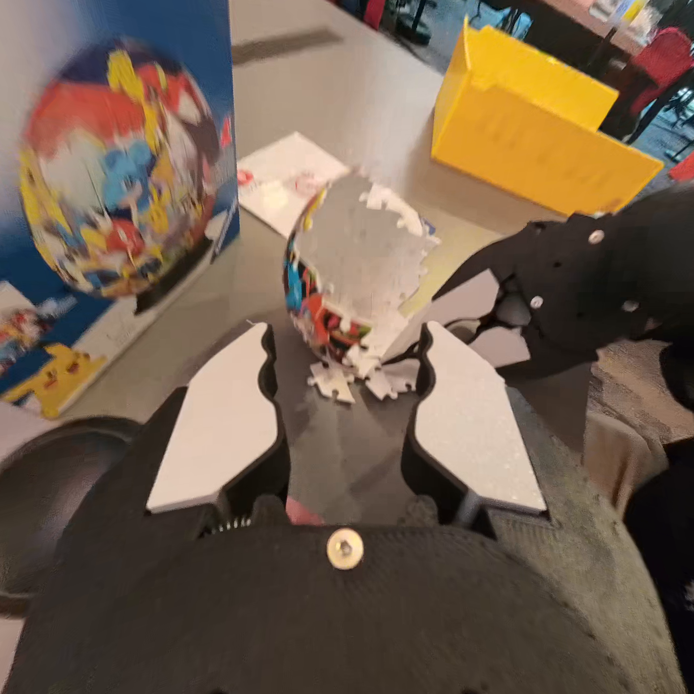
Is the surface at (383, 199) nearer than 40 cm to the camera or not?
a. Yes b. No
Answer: a
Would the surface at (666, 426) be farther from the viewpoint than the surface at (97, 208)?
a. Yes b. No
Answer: a
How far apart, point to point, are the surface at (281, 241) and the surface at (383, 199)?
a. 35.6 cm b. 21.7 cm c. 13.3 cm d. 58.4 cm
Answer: c
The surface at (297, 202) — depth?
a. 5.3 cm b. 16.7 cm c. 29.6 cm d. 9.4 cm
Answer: c
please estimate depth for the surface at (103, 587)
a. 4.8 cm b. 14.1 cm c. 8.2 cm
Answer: a
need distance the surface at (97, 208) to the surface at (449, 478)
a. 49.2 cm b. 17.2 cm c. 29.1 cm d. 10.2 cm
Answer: b
